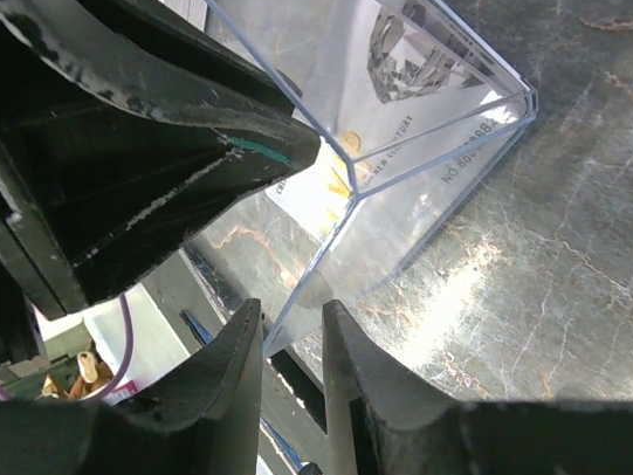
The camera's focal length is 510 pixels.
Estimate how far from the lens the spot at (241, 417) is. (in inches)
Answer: ~3.1 inches.
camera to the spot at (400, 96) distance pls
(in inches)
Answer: ~5.9 inches.
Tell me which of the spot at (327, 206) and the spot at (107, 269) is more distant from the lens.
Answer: The spot at (327, 206).
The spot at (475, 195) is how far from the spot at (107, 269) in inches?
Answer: ~4.0 inches.
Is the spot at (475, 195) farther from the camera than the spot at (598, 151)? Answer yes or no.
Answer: Yes.
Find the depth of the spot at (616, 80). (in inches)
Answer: ~4.3 inches.
